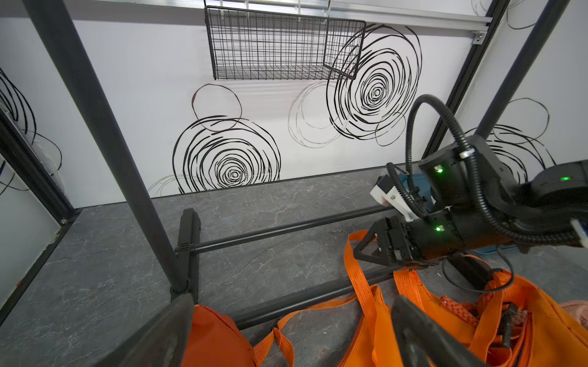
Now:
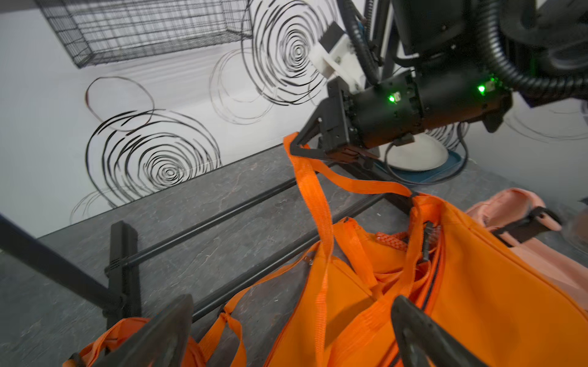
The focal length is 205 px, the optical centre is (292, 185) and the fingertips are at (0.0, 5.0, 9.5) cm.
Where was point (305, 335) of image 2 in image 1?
out of view
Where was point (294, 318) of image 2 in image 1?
[348, 360]
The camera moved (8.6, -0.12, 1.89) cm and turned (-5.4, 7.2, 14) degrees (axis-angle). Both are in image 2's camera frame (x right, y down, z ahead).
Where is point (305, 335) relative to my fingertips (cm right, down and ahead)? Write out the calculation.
Same point in image 1: out of view, so can't triangulate
Estimated depth ≈ 27.0 cm
Right of the camera ≈ 1.7 cm
Down from the camera ≈ 18.4 cm
From the fingertips = (right, down, depth) − fingertips = (1.7, 18.4, 27.0) − (0.0, 5.0, 9.5) = (1.7, 13.4, 17.5) cm
Between the fingers? no
